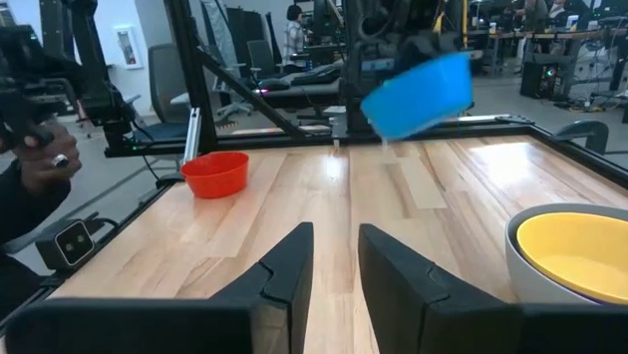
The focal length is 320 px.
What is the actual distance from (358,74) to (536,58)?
15.954 feet

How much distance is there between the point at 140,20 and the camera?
13.975 ft

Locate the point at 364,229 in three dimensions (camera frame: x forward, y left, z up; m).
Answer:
(0.101, -0.016, -0.017)

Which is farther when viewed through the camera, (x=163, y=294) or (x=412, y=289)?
(x=163, y=294)

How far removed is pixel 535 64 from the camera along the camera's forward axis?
13.600 feet

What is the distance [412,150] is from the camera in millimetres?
672

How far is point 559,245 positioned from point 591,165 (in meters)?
0.301

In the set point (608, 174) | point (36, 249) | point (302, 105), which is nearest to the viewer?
point (36, 249)

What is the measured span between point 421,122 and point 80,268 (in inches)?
16.97

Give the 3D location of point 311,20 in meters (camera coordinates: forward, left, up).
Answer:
(3.639, 0.029, 1.759)

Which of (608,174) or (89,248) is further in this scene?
(608,174)

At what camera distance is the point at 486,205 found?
1.476ft

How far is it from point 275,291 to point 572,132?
0.736 m

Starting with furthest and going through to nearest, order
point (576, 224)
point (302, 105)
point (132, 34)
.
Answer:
point (132, 34) → point (302, 105) → point (576, 224)

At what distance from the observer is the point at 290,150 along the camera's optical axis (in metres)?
0.738

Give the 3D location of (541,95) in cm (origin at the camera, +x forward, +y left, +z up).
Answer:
(417.6, -294.6, 105.6)

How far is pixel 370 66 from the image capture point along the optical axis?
40.3cm

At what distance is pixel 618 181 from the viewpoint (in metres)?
0.469

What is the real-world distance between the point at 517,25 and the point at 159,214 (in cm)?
541.9

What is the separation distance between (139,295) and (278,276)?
0.344 meters

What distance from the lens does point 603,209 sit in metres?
0.315

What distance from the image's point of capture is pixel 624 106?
11.130 feet

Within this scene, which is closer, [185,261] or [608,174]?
[185,261]
